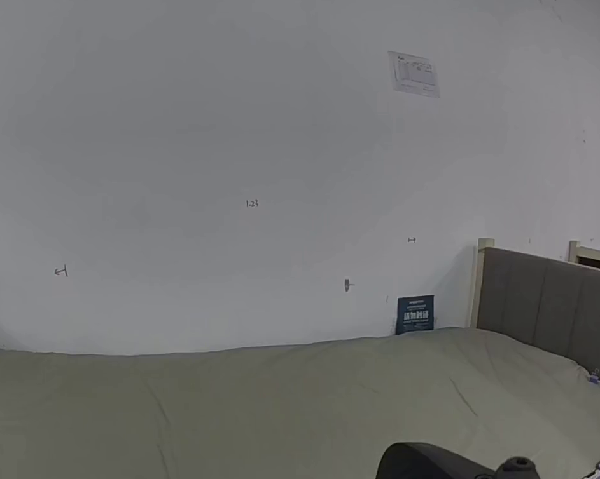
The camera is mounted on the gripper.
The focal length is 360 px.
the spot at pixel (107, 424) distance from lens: 59.1 centimeters.
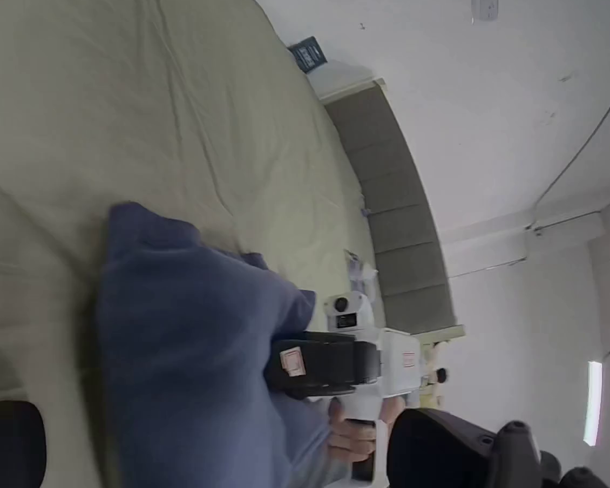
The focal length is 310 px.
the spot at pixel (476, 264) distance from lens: 388.9 centimeters.
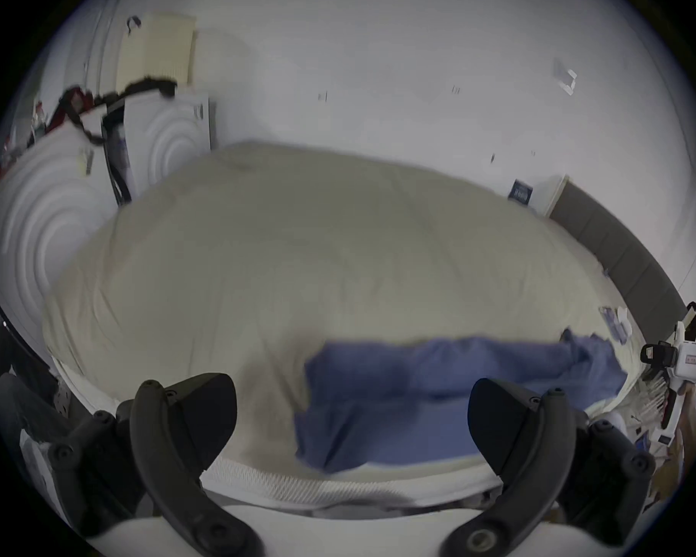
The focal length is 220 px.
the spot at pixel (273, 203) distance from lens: 45.3 centimeters.
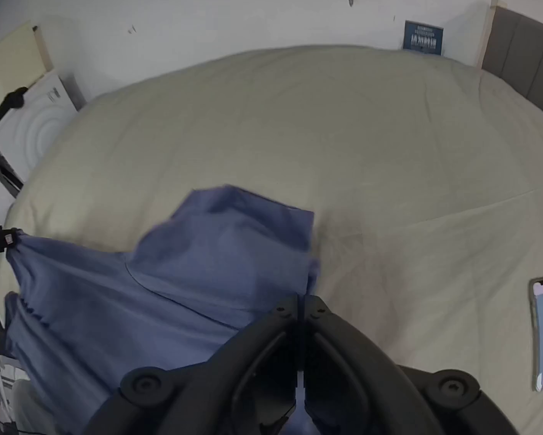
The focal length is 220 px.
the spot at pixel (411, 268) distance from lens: 18.5 centimeters.
